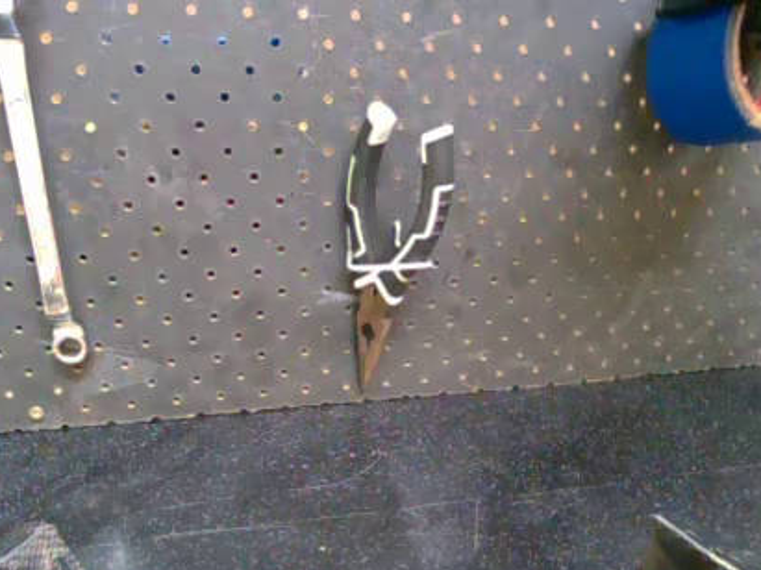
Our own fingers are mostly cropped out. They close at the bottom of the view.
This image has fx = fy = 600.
Q: How distant is the wrench seen at x=32, y=185 from the gripper fingertips? A rough figure will do. Answer in a sentence.
A: From the end effector fingertips to the wrench seen at x=32, y=185 it is 26 cm.
Q: For alignment with the blue tape roll seen at x=730, y=84, is a left correction of the hand required? Write 1 for yes and 0 for no.
A: 0
Q: how much up/down does the arm need to go, in the gripper's own frame, to face the blue tape roll seen at x=730, y=84 straight on
A rough figure will do. Answer in a sentence.
A: In the tool frame, the up-or-down offset from the tool line to the blue tape roll seen at x=730, y=84 is 5 cm up.
